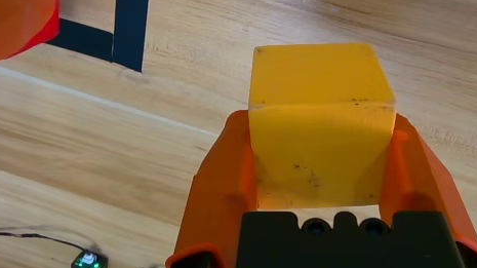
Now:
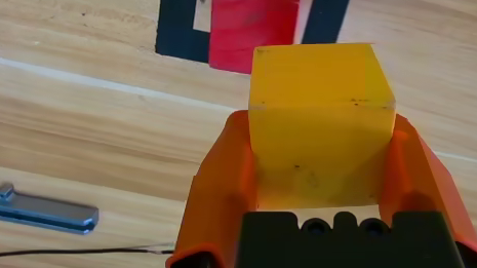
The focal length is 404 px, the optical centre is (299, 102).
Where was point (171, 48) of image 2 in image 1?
hidden
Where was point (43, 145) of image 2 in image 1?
out of view
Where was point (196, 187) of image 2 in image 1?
on the gripper
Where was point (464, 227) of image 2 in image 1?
on the gripper
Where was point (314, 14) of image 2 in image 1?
out of view
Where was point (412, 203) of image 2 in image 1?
on the gripper
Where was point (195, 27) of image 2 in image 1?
hidden
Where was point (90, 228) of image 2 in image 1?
out of view
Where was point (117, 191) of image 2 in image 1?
out of view
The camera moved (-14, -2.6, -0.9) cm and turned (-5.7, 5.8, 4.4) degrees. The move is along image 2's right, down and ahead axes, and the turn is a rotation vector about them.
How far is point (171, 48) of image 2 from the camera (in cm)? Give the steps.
Same point in image 1: hidden, so can't triangulate
Depth ≈ 23.7 cm
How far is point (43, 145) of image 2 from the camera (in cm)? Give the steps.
Same point in image 1: out of view, so can't triangulate
Depth ≈ 27.6 cm
